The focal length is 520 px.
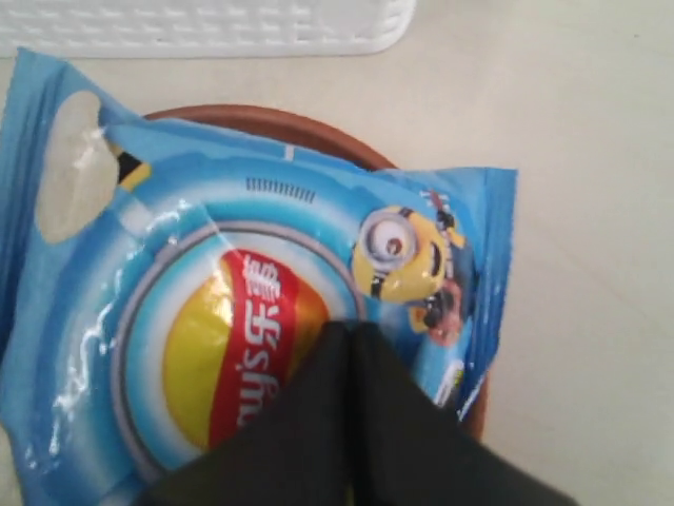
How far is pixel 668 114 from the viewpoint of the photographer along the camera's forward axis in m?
0.169

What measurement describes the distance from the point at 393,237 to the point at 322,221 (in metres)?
0.015

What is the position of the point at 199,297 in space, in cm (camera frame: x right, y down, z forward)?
(-2.7, 1.3, 10.4)

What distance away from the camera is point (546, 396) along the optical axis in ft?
0.481

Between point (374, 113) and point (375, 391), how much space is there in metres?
0.106

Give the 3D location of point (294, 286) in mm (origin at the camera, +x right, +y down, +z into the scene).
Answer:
(-9, 12, 109)

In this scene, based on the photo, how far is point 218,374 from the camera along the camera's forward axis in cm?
10.4

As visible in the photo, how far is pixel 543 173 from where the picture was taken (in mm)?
164

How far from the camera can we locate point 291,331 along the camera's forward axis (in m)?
0.109

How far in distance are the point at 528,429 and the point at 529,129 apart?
0.298 feet

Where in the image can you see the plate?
(275,120)

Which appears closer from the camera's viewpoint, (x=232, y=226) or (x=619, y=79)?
(x=232, y=226)

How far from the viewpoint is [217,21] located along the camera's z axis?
16.7 cm

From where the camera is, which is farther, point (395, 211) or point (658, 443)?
point (658, 443)

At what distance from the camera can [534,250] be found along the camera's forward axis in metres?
0.157

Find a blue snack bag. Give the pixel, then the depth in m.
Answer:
[212, 265], 0.105 m

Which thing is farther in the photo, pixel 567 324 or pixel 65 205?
pixel 567 324

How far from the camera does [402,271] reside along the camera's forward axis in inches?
4.36
